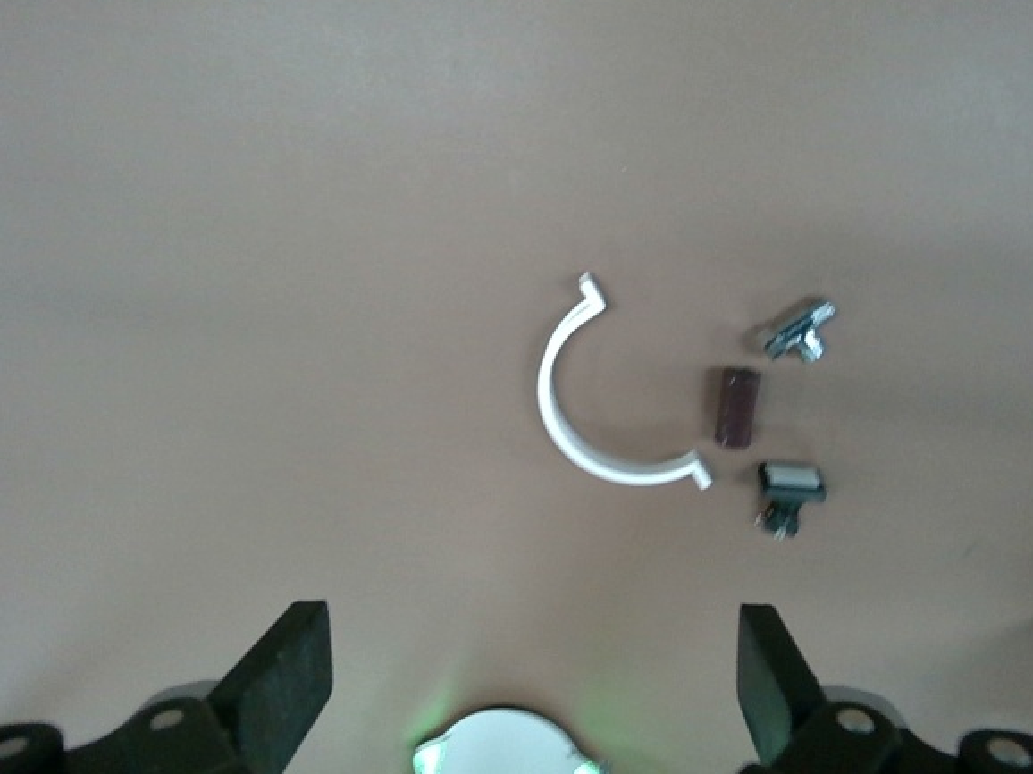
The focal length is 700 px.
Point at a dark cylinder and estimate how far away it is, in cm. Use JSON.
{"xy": [740, 381], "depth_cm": 53.5}
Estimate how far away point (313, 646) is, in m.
0.144
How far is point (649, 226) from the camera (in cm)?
52.4
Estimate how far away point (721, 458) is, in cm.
58.5
